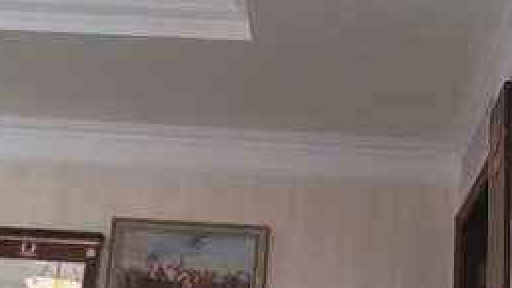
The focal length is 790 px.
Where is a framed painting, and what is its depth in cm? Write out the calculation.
Pixel: (185, 281)
Opposite edges: (109, 275), (263, 286)
Size in pixels = √((263 − 109)² + (286 − 275)²) = 154 px
Actual size ≈ 76.8 cm
Depth = focal length × actual size / size in pixels = 790 × 76.8 / 154 = 394.0 cm
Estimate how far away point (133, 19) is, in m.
3.148
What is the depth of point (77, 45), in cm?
329.2
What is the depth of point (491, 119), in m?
3.000
